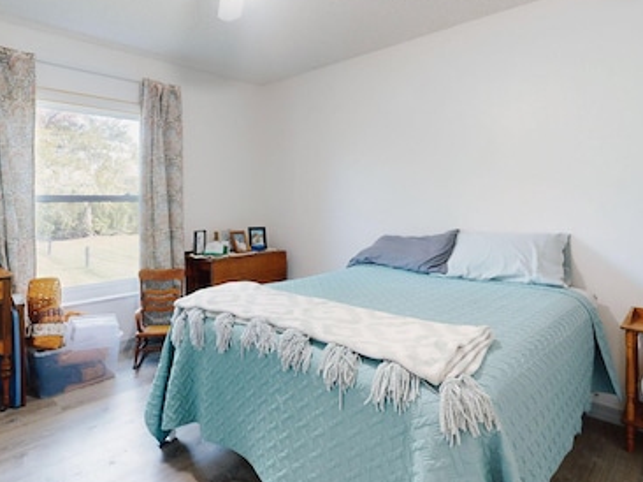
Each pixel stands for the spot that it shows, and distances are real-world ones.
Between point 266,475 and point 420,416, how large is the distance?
75 centimetres

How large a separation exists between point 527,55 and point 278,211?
2416 mm

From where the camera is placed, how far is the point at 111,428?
2196mm

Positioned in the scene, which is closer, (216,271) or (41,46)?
(41,46)

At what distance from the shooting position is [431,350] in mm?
1457

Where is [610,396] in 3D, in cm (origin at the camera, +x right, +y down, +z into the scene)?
(153, 83, 282)

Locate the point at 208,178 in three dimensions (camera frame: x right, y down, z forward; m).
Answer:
(-1.11, -0.61, 3.83)

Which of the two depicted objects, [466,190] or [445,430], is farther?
[466,190]

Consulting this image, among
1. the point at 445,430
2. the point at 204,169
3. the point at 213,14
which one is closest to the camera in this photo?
the point at 445,430

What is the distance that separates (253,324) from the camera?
5.67 ft

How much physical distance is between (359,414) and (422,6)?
247 cm

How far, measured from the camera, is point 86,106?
9.49ft

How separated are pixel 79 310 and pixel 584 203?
11.4ft

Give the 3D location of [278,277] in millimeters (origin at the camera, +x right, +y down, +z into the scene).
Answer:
(-472, 333, 4136)

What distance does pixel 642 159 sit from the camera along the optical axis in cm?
263

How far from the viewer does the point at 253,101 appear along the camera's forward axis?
4.23 metres

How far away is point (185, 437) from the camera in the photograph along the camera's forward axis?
7.35 ft

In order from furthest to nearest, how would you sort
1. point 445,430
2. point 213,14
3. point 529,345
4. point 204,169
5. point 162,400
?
point 204,169 > point 213,14 > point 162,400 > point 529,345 > point 445,430

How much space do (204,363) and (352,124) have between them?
8.21ft

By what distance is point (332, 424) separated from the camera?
1.52 meters

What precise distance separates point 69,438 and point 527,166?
3.13 m

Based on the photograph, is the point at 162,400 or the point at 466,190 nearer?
the point at 162,400

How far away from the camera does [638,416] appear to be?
259cm
